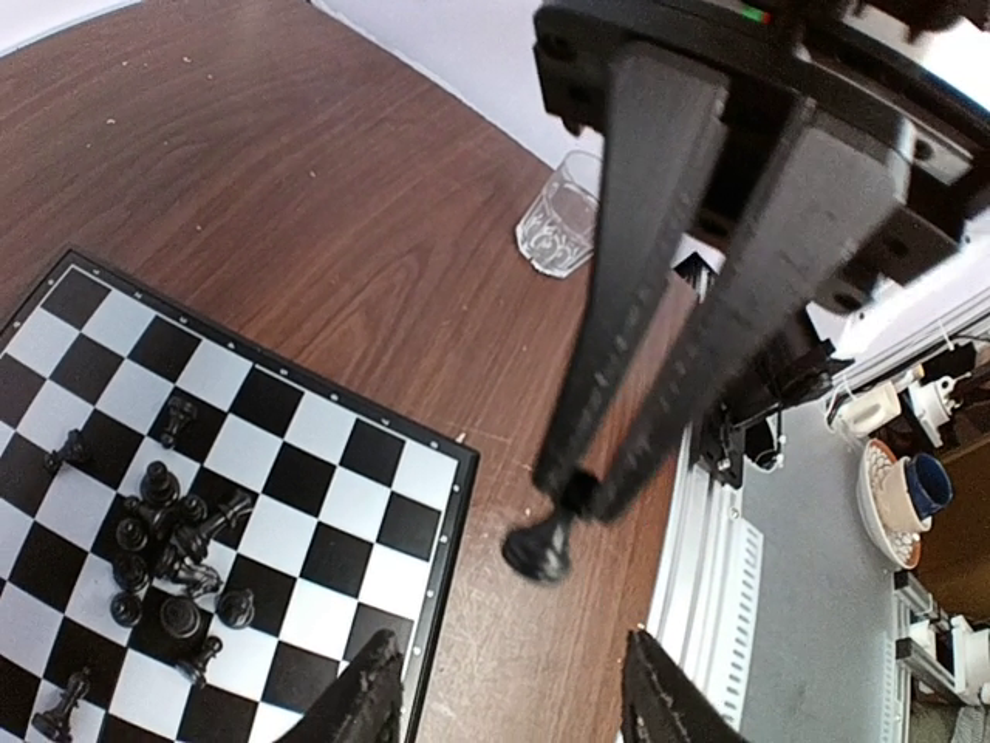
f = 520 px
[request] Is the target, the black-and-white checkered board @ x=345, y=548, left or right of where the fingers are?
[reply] Left
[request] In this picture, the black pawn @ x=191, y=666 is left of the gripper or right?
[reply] Left
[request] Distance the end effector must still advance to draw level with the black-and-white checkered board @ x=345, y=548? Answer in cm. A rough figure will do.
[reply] Approx. 12 centimeters
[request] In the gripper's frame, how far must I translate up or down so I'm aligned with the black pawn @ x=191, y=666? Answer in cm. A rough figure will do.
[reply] Down by 9 centimeters
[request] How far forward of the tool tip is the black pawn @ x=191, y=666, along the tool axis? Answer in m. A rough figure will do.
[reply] Approx. 0.04 meters
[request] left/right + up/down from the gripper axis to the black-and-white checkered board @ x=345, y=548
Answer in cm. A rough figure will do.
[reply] Left by 8 centimeters, down by 9 centimeters
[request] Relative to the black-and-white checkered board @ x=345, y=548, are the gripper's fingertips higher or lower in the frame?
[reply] Lower
